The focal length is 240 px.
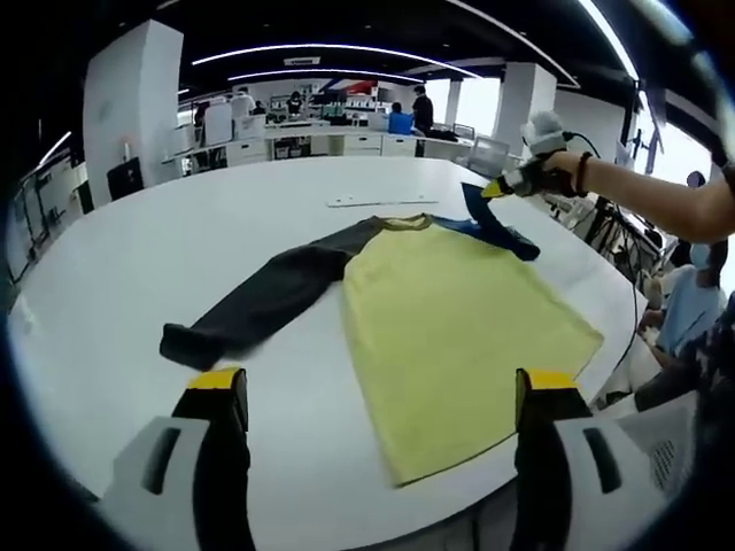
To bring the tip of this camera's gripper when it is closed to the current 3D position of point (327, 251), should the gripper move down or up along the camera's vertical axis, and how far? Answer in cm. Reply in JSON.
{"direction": "up", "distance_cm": 7.8}

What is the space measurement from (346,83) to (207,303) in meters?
7.02

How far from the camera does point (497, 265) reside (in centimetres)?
39.6

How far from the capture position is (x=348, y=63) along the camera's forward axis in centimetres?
470.8

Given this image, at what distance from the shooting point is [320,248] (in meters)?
0.35

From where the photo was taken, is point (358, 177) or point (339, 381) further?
point (358, 177)

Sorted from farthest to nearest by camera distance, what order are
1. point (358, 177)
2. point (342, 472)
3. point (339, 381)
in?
point (358, 177)
point (339, 381)
point (342, 472)

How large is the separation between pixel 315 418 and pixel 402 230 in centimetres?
36.3

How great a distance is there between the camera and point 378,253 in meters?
0.39

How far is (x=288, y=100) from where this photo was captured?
14.443ft

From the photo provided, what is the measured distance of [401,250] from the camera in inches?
15.91

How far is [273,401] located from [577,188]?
0.48m

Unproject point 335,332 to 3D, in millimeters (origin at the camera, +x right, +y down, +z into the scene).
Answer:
(-50, 72, 274)

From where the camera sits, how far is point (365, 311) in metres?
0.30

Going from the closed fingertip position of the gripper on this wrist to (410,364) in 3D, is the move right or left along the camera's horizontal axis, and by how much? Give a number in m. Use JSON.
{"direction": "right", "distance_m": 0.037}

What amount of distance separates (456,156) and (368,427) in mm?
3401

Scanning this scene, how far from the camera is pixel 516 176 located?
321mm

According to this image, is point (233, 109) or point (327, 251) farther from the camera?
point (233, 109)

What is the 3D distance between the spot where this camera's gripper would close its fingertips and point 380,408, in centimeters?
11.3

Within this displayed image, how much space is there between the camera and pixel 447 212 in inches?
22.76

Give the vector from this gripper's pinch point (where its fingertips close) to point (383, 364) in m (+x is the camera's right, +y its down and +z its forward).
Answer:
(0.007, 0.049, 0.118)

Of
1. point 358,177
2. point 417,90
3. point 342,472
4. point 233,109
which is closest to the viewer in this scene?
point 342,472

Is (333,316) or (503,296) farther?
(503,296)

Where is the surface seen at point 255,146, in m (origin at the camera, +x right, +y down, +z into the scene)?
(-1.138, -1.147, 1.817)

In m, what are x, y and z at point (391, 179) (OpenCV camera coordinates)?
(0.041, -0.298, 0.757)

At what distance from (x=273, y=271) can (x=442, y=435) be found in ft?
1.01

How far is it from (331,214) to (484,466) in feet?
1.69
